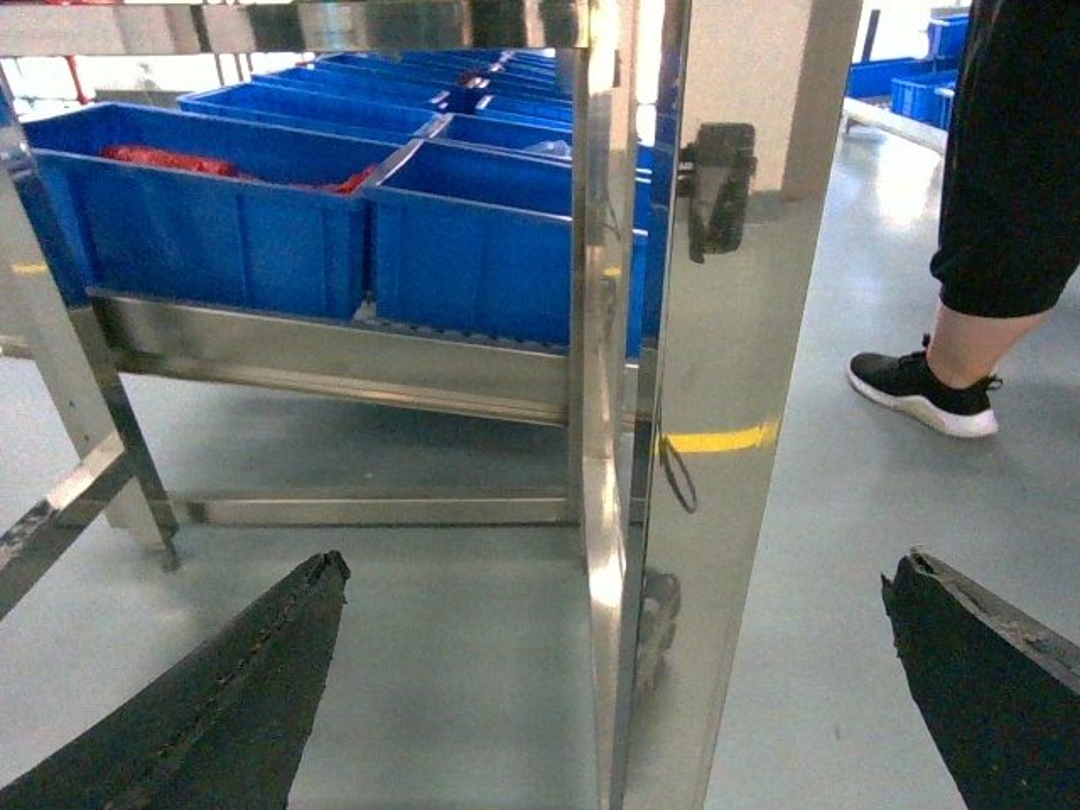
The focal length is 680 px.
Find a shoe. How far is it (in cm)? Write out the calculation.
Position in the image: (920, 385)
Endpoints: (856, 356), (996, 420)
Size in pixels = sqrt((996 - 856)^2 + (420 - 356)^2) = 154 px
Actual size: about 28.2 cm
Depth = focal length * actual size / size in pixels = 680 * 28.2 / 154 = 124.5 cm
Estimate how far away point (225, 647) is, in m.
0.080
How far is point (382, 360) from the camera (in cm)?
86.9
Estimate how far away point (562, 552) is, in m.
0.944
